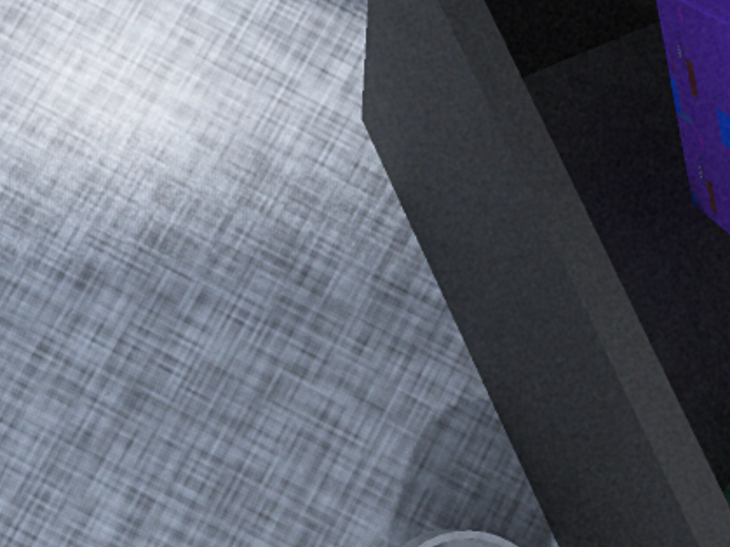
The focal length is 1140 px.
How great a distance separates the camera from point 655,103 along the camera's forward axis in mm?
569

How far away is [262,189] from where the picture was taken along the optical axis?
55.8 centimetres

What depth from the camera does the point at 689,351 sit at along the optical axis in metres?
0.543

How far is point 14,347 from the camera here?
0.539 metres

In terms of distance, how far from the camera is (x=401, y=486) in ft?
1.737

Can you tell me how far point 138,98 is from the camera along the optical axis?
1.858 ft

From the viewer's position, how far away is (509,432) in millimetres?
527

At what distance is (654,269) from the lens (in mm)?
551
